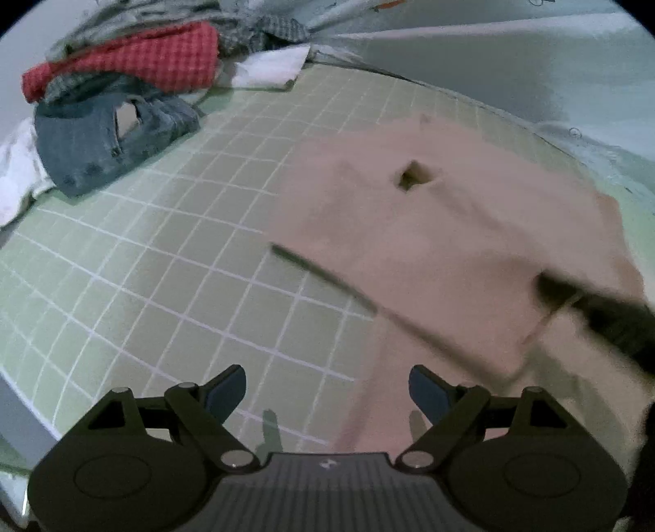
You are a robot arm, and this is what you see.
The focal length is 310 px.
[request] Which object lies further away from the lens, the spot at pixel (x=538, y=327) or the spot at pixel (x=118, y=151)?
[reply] the spot at pixel (x=118, y=151)
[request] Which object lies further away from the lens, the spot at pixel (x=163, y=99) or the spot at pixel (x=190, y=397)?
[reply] the spot at pixel (x=163, y=99)
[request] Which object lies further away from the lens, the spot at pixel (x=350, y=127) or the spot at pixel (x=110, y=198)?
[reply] the spot at pixel (x=350, y=127)
